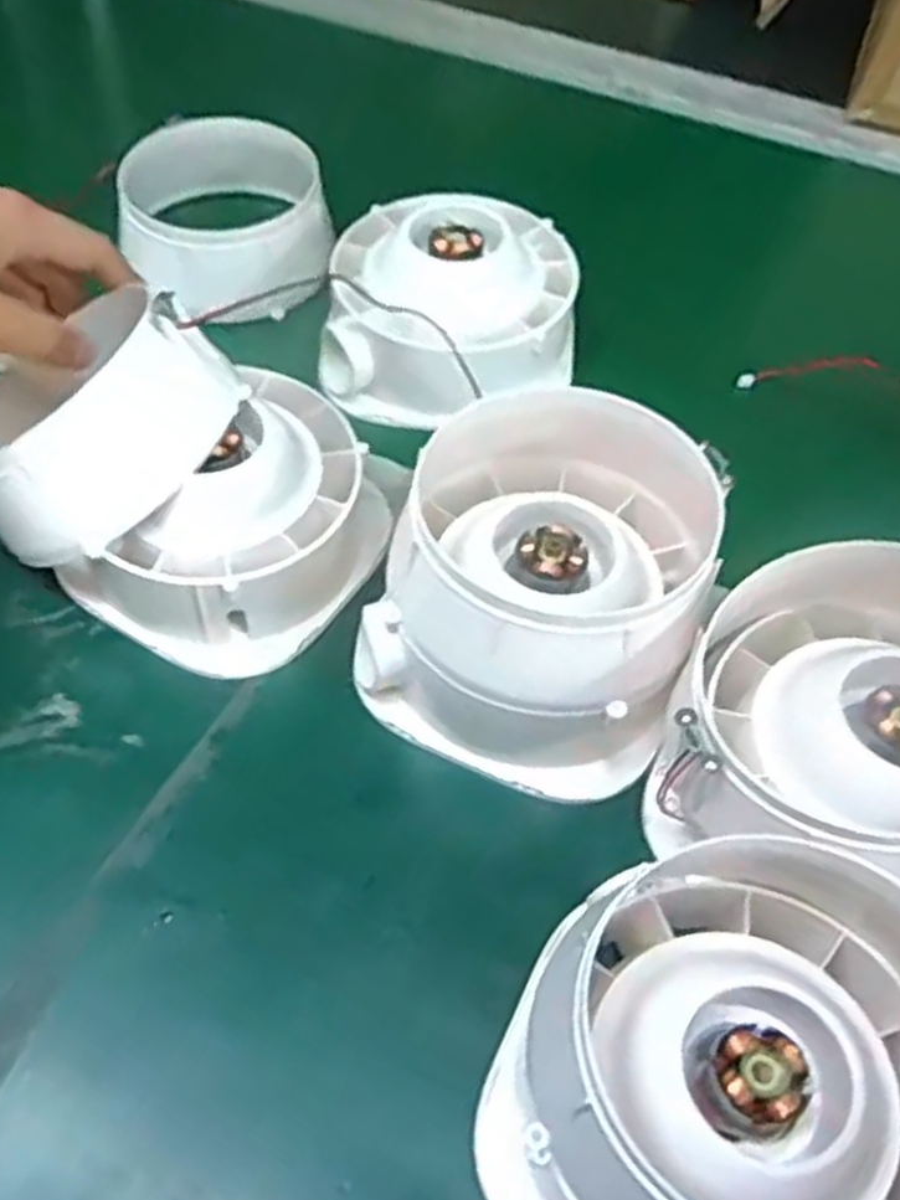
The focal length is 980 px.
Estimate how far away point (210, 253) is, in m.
0.535
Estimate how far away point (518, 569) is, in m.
0.357
